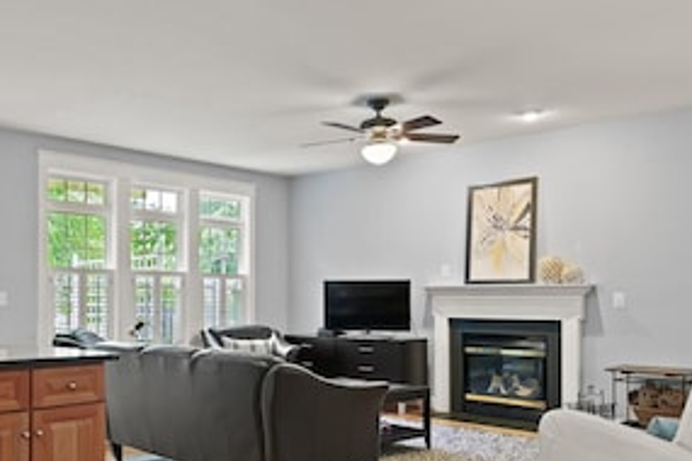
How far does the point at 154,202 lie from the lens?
26.0 feet

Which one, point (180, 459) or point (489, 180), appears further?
point (489, 180)

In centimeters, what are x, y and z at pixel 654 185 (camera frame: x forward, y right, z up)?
(663, 248, 34)

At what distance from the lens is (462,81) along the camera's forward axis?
5.51 meters

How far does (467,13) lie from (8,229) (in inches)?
170

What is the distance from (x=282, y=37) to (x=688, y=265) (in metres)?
3.85

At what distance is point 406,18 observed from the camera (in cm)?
427

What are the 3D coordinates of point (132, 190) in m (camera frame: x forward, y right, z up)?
(7.62, -2.20, 0.40)

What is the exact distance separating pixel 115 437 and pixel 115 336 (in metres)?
2.45

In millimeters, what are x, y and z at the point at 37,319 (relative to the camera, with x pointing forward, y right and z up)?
(6553, -2800, -803)

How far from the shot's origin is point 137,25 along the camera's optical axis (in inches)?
165

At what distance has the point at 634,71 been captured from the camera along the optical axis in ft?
17.8

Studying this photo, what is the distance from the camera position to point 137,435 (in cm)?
488

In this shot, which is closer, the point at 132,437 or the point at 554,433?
the point at 554,433

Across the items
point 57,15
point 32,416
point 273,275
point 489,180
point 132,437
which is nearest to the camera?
point 32,416

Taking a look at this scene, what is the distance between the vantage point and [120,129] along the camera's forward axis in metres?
6.64

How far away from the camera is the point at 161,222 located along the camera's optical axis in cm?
797

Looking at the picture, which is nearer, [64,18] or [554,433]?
[554,433]

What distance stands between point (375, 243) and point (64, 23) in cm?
492

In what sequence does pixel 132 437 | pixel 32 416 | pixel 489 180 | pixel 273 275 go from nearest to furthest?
pixel 32 416 < pixel 132 437 < pixel 489 180 < pixel 273 275

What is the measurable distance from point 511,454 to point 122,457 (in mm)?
2813

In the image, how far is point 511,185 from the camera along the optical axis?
7450 millimetres

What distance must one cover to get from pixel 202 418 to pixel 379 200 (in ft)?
14.8
